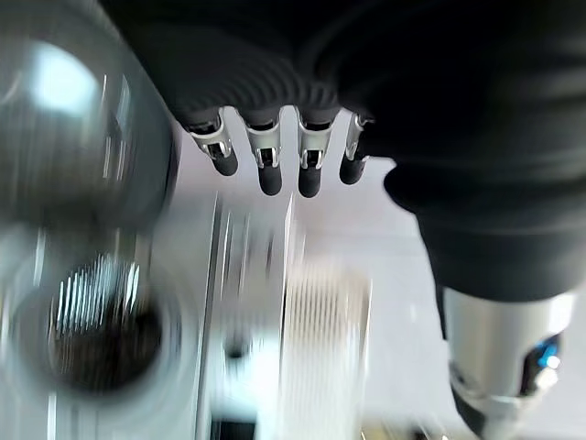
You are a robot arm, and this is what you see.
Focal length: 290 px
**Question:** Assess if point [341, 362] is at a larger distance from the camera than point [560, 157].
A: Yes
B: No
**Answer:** A

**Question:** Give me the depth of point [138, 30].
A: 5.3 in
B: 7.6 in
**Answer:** A

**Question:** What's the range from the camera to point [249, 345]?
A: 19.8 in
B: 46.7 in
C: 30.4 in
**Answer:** A

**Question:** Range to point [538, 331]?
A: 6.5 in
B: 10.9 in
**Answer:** A

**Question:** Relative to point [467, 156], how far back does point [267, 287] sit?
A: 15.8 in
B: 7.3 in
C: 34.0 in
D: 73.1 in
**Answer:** A

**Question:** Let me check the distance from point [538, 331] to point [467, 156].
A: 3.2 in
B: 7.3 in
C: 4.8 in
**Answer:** C

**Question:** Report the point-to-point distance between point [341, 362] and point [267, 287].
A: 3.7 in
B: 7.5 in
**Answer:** B

